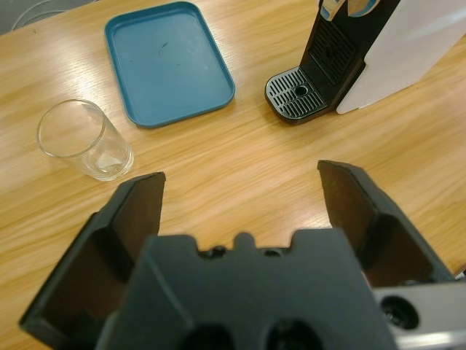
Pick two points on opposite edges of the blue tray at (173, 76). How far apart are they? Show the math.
Actual size ≈ 17.2 cm
Edge pixels: (116, 77), (217, 48)
Apparent size = √((217 - 116)² + (77 - 48)²) = 105 px
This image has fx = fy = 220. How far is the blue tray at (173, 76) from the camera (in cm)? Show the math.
Depth = focal length · actual size / apparent size = 220 · 17.2 / 105 = 36.0 cm
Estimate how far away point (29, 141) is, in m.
0.31
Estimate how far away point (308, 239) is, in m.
0.06
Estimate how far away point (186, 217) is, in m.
0.29
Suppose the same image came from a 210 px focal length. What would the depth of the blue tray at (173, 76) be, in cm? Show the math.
Depth = focal length · actual size / apparent size = 210 · 17.2 / 105 = 34.4 cm
